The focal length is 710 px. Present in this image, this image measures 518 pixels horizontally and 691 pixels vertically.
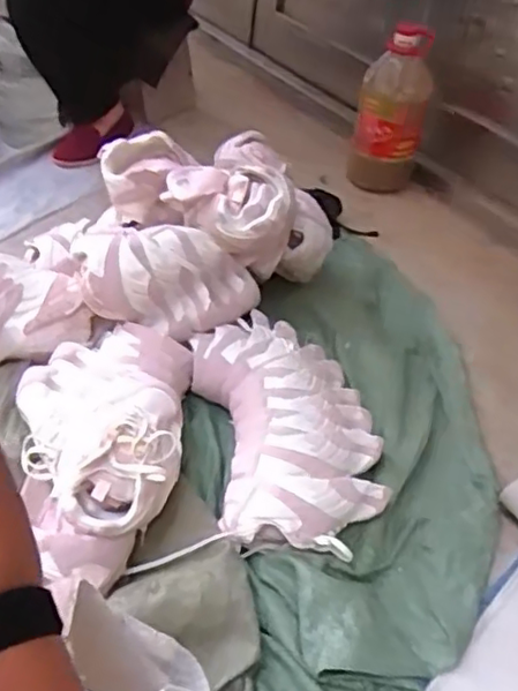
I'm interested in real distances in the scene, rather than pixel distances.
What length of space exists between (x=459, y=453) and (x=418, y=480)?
9.1 centimetres

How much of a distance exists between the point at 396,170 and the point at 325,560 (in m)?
0.986

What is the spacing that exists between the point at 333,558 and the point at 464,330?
2.066ft

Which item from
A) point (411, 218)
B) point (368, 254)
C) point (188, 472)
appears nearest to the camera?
point (188, 472)

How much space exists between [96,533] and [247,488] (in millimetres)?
187

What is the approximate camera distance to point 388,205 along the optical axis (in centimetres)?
162.8

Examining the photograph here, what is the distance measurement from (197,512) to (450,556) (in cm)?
32.7

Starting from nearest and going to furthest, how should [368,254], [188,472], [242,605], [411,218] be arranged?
[242,605] < [188,472] < [368,254] < [411,218]

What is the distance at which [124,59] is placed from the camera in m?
1.598

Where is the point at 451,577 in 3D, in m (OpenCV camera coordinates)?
(0.241, 0.291, 0.902)

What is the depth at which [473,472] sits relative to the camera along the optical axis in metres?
1.023

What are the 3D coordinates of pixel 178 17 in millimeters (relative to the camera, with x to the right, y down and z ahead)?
(-188, -760, 1633)

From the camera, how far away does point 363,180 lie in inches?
64.44

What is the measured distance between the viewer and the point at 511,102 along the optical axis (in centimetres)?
152.3

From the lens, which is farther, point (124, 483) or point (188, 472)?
point (188, 472)

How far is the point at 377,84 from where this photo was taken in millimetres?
1540

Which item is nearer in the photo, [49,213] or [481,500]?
[481,500]

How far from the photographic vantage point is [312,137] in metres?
1.845

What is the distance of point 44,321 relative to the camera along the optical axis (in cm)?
104.2

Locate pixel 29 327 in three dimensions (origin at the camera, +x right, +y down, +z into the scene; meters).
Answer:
(-0.342, -0.027, 1.041)

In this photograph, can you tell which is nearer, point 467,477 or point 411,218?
point 467,477

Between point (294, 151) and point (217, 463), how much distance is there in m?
1.093

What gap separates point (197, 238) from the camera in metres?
1.089
